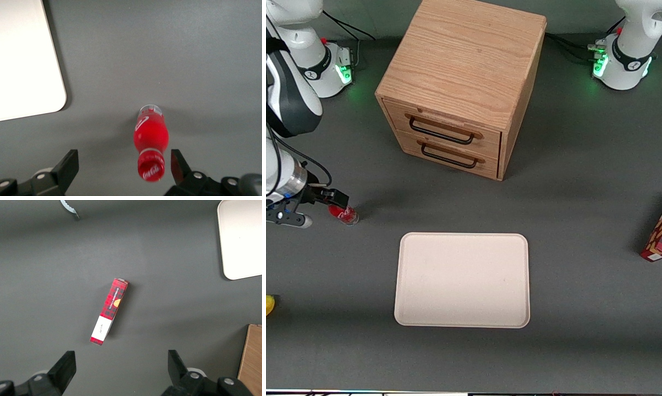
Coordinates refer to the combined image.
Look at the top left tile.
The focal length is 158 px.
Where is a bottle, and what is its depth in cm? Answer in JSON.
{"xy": [150, 141], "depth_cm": 18.7}
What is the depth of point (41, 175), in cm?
9.8
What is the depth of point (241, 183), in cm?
8.5
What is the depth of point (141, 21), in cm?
29.6
